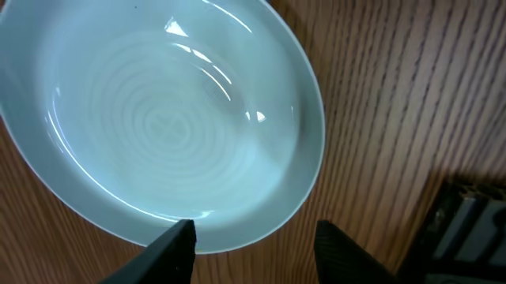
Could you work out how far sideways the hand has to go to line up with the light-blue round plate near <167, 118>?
0.051 m to the left
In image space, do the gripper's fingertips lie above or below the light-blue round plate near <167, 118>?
Below
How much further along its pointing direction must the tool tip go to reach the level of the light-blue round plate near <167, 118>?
Approximately 0.076 m
